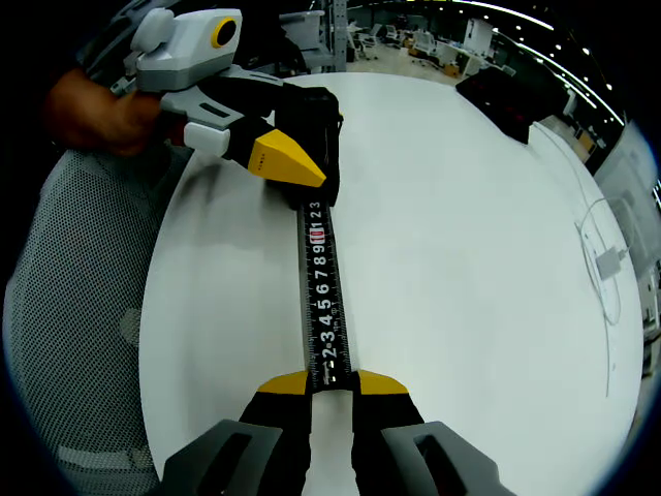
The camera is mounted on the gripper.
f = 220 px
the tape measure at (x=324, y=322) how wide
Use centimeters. 2.2 cm
